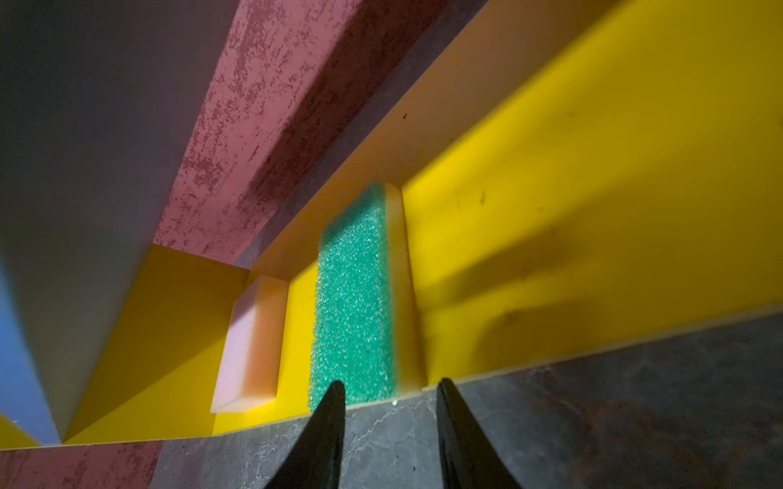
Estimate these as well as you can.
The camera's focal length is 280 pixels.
To push the small yellow foam block located at (x=246, y=388) off the farther of the photo's left and right edges, which side of it do I poke, right or left?
=> left
If the wrist rolled 180 degrees so the camera is upside down, would the green sponge show up to the right or left of the small yellow foam block located at (x=246, y=388)?
=> left
If the camera's near clipping plane were pushed steadily outward, which of the small yellow foam block located at (x=246, y=388) or the green sponge would get clipped first?
=> the green sponge
If the small yellow foam block located at (x=246, y=388) is ranked as less distant from the camera than the green sponge, is that ranking wrong or correct?
=> wrong
